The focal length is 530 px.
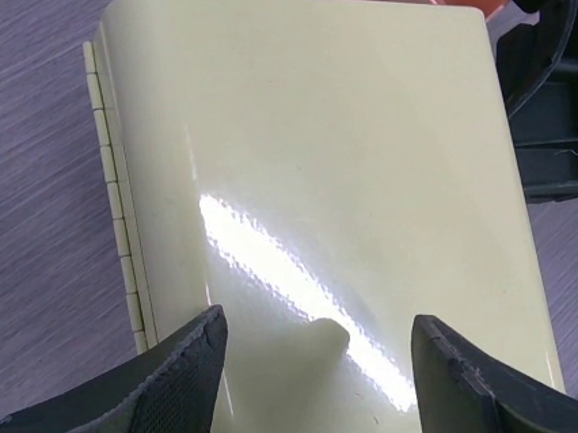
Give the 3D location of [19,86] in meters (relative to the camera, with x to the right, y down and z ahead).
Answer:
(-0.165, -0.079, 0.347)

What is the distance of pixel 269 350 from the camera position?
15.6 cm

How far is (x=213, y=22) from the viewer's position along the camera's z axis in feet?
0.562

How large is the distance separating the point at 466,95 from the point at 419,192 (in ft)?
0.154

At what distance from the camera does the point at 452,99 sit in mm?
200

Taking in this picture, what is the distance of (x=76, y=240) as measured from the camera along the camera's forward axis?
338mm

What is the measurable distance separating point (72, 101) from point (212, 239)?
0.785 ft

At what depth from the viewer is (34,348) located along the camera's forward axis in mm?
323

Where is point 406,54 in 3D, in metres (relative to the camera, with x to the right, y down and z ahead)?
(0.043, -0.059, 0.196)

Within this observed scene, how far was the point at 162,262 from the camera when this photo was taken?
155 millimetres

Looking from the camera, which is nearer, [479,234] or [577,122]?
[479,234]

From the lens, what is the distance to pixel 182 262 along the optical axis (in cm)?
15.4

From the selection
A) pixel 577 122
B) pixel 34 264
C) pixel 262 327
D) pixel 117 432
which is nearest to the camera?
pixel 117 432

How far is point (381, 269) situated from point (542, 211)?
297mm

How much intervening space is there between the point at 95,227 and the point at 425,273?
233 millimetres

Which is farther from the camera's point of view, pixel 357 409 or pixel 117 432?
pixel 357 409

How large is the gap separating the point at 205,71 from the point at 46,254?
0.217 m

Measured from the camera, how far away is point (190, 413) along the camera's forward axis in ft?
0.374

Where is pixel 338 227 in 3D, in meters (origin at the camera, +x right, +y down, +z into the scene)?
(0.016, 0.004, 0.172)

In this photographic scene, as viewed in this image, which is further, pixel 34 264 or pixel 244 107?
pixel 34 264

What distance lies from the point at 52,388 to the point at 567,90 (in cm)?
33.3

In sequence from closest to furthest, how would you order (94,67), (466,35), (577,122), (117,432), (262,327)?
(117,432), (262,327), (94,67), (466,35), (577,122)

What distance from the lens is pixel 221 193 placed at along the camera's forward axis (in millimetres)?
161
